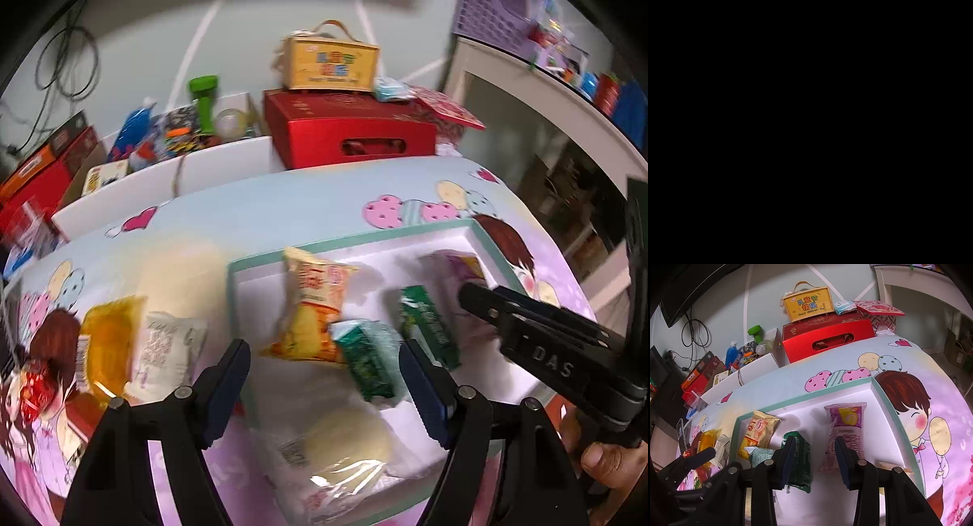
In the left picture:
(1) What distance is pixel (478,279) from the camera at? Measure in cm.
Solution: 20.1
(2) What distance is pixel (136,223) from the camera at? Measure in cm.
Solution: 25.5
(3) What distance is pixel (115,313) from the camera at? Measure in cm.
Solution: 15.9
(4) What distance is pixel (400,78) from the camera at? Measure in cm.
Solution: 53.6
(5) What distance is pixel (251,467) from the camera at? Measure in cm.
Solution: 14.0
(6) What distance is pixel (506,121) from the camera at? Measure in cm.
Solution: 75.1
